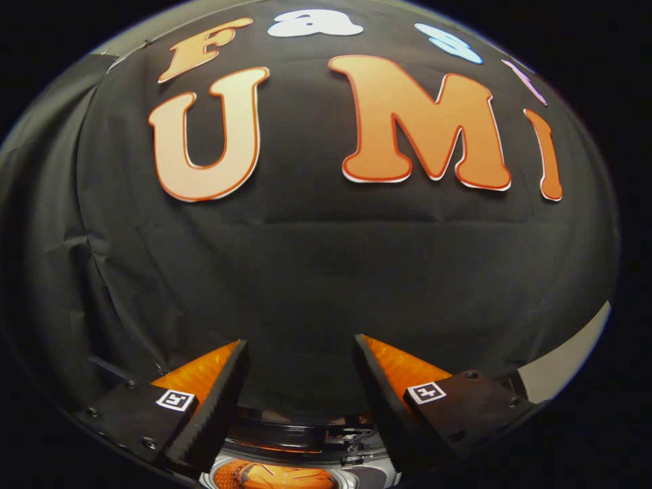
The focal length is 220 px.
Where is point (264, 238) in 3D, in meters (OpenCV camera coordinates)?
(-0.111, -0.014, 0.393)

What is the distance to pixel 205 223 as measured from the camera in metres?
0.396

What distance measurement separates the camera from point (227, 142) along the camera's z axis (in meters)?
0.341

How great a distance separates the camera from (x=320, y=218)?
1.221 feet

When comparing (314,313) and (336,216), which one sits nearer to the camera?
(336,216)

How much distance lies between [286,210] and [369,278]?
0.204 m

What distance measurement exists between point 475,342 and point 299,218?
584 millimetres

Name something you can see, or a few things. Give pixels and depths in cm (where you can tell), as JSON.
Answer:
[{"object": "black cloth wall", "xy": [299, 271], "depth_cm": 40.8}, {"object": "washing machine", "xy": [299, 441]}]

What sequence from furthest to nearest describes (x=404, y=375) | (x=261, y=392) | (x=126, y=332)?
(x=261, y=392) → (x=126, y=332) → (x=404, y=375)

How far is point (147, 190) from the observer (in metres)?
0.392

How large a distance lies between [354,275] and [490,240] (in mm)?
299

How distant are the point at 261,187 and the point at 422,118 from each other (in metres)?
0.326

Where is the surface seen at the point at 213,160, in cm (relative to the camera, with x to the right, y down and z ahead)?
(-20.6, -18.6, 35.5)

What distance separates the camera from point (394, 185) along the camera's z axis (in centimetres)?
34.7

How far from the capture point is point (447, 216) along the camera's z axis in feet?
1.170

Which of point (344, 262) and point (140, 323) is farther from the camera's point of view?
point (140, 323)

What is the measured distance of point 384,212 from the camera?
36.2cm

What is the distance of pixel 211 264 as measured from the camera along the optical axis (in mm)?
427
